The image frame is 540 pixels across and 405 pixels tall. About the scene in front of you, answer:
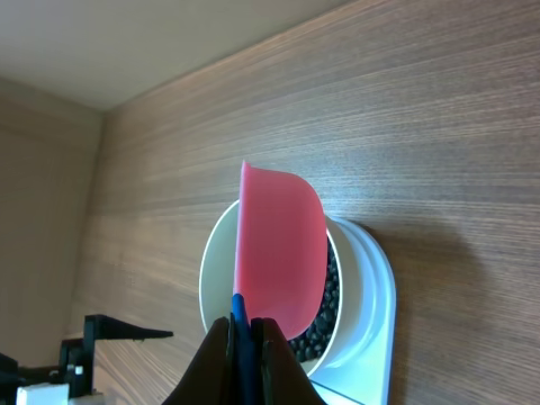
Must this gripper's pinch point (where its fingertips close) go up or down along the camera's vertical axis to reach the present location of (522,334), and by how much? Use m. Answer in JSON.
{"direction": "down", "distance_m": 0.059}

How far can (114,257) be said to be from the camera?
30.11 inches

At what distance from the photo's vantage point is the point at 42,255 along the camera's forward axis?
33.31 inches

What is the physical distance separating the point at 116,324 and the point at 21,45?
1.902ft

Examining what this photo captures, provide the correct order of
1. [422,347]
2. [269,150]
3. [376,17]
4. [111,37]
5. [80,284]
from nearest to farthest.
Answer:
[422,347], [376,17], [269,150], [111,37], [80,284]

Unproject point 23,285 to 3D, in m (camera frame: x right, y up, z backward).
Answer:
(-0.580, -0.194, -0.816)

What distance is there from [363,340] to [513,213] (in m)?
0.15

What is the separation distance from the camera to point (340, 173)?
396mm

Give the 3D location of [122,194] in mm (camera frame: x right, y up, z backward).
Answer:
(-326, 19, -782)

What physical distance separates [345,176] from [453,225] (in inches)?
4.64

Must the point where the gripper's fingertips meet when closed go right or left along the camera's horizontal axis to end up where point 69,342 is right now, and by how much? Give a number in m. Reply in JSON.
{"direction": "left", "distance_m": 0.173}

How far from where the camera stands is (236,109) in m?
0.54

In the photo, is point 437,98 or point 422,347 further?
point 437,98

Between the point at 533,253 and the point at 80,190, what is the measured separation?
92.8 cm

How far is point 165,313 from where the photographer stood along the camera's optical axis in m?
0.59

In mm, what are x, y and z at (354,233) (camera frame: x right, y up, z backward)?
(78, -29, -343)

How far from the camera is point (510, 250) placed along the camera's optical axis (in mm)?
281

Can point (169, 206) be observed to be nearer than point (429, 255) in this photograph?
No

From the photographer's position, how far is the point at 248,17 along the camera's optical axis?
48.1 cm

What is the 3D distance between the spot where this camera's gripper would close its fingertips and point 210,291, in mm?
286

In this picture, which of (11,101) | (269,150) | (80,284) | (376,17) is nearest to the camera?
(376,17)

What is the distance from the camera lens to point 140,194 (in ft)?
2.36

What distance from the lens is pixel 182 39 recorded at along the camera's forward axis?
0.55 m

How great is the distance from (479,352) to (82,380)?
0.32 meters

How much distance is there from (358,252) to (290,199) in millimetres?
208

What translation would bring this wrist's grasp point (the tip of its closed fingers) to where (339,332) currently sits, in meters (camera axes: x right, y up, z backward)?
(0.055, -0.057, -0.165)
